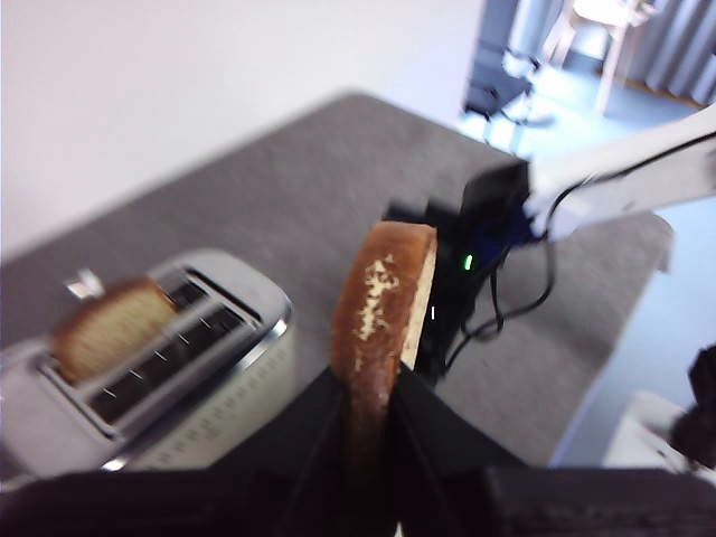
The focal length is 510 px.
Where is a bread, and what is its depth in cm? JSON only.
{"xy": [118, 323], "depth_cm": 45.0}
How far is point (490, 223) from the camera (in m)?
0.465
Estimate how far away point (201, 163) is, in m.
0.984
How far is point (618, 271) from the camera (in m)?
0.834
